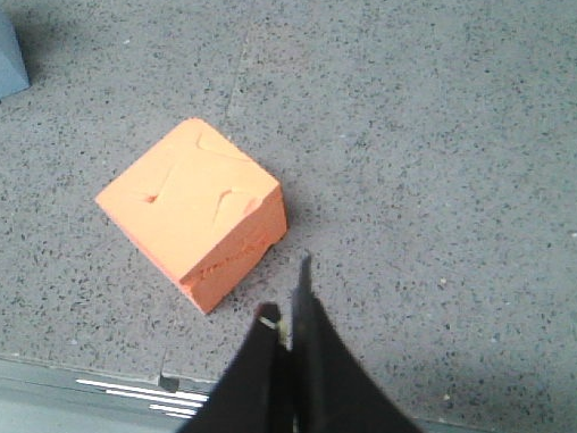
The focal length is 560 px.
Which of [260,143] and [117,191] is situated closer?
[117,191]

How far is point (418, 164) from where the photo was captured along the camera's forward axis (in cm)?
32.0

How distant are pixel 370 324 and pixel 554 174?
13.4 cm

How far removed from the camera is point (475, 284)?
290 millimetres

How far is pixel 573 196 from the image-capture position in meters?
0.307

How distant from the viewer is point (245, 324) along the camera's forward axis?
0.288 meters

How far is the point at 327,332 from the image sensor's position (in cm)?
9.8

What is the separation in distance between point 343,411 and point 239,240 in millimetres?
186

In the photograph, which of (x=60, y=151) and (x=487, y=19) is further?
(x=487, y=19)

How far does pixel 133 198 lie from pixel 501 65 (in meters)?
0.237

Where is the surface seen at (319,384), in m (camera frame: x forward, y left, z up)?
(0.082, -0.004, -0.024)

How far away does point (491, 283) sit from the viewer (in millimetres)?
290

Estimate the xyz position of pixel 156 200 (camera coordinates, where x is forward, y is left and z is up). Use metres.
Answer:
(0.253, 0.060, 0.007)

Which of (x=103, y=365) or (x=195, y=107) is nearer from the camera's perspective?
(x=103, y=365)

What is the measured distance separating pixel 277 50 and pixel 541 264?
202 mm

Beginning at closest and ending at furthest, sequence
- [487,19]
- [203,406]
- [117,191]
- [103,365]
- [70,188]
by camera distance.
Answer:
[203,406]
[117,191]
[103,365]
[70,188]
[487,19]

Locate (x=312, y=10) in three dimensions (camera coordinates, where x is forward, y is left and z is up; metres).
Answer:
(0.372, -0.016, 0.138)

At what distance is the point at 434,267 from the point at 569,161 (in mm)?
101

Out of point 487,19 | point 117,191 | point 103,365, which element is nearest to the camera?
point 117,191

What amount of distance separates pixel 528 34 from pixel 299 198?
0.183m

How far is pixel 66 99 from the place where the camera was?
0.354 m

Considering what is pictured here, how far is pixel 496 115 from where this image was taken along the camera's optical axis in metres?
0.331

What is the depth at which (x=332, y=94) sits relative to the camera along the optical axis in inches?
13.52
